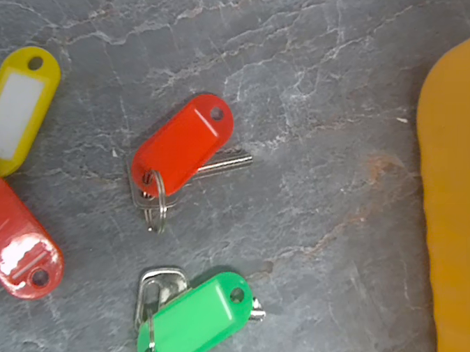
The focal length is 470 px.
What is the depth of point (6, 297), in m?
0.171
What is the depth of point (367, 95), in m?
0.225
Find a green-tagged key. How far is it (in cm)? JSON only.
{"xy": [185, 318], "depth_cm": 18.3}
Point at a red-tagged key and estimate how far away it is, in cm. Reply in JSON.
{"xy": [190, 139], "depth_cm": 19.4}
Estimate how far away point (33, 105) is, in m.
0.175
